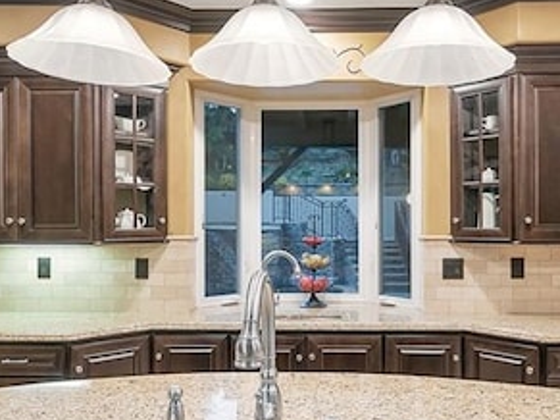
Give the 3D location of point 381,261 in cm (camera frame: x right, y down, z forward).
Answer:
(68, 34, 417)

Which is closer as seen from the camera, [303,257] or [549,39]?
[549,39]

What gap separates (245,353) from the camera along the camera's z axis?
1.37m

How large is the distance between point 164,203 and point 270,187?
0.82m

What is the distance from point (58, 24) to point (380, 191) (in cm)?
299

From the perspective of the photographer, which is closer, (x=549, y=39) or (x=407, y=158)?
(x=549, y=39)

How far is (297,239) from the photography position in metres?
4.28

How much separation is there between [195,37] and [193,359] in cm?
189

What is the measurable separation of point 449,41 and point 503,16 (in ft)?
7.57

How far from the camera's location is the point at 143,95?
376 centimetres

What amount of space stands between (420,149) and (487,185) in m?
0.56

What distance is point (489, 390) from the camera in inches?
74.1

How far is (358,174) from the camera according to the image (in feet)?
14.0

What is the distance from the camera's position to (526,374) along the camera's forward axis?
10.1 feet

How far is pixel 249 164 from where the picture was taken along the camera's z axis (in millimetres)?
4328

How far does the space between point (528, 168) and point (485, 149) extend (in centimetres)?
27

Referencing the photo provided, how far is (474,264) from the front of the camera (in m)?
3.79

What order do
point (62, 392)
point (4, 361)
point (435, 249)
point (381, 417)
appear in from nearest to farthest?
point (381, 417) → point (62, 392) → point (4, 361) → point (435, 249)

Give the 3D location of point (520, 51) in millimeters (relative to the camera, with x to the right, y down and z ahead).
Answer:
(1295, -848, 3414)

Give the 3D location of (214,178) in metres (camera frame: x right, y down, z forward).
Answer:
(-0.42, -0.20, 4.25)

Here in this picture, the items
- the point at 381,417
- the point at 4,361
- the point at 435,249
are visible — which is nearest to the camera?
the point at 381,417

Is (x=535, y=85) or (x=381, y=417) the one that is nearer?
(x=381, y=417)

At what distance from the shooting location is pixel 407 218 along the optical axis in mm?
4077
